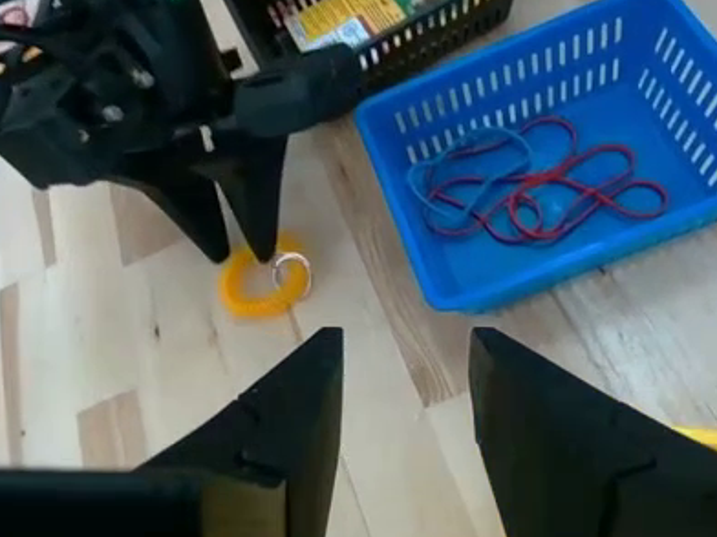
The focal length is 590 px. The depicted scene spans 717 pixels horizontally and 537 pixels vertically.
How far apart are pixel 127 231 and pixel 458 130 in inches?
8.15

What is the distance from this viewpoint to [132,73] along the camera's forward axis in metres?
0.229

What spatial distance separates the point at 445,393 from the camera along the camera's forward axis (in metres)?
0.277

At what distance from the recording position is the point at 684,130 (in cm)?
27.9

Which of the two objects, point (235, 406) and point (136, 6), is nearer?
point (235, 406)

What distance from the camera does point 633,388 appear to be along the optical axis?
0.258m

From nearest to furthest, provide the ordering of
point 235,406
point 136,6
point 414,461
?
point 235,406 < point 136,6 < point 414,461

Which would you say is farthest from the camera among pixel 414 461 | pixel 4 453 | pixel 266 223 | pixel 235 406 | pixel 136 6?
pixel 4 453

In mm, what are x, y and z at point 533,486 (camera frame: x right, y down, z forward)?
(22, 28, 77)

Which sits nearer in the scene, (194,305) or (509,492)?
(509,492)

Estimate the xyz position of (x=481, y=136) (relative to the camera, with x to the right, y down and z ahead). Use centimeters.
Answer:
(6.5, -7.0, 31.2)

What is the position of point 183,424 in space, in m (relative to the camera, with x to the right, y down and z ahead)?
(-0.089, 0.080, 0.303)

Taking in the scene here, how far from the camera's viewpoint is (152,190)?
11.31 inches

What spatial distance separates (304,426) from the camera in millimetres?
68

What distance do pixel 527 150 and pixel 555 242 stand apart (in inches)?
2.02

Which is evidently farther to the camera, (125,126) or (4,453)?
(4,453)

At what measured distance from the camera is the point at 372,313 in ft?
0.987

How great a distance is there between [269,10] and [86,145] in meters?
0.196

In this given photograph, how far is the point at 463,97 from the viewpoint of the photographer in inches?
11.44

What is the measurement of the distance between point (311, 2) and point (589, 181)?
0.695 ft

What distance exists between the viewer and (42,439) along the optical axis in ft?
1.052

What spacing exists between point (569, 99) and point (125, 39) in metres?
0.218

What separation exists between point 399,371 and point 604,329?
0.313ft
